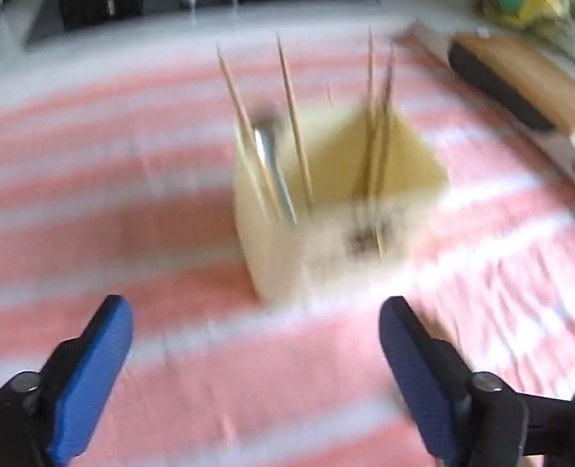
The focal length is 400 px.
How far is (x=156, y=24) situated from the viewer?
0.594 metres

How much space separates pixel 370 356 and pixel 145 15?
0.670 metres

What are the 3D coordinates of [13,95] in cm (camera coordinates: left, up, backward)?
(44.0, 21.5, -50.0)

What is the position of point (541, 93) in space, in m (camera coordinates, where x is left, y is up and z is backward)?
(-0.424, 0.216, -0.525)

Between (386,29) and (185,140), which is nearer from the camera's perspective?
(185,140)

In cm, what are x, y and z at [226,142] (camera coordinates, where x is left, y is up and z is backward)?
(7.5, 11.3, -48.3)

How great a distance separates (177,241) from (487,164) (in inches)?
16.68

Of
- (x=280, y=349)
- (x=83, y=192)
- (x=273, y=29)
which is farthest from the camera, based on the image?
(x=273, y=29)

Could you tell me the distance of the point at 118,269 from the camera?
0.355 metres

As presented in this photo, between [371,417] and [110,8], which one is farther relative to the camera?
[110,8]

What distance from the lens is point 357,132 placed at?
359 mm

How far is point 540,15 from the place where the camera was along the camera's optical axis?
26.29 inches

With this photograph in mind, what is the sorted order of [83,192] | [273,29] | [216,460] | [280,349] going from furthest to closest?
[273,29], [83,192], [280,349], [216,460]

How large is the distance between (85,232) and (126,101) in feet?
0.809

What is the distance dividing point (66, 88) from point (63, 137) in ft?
0.449

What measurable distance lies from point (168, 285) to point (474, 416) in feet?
1.038

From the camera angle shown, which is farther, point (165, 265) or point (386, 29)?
point (386, 29)

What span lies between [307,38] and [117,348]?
0.679 metres

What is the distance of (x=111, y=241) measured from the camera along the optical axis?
14.69 inches

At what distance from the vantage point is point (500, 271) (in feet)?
1.297

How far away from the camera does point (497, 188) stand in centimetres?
47.7

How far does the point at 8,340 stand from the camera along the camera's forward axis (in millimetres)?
290

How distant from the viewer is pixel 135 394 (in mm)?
286
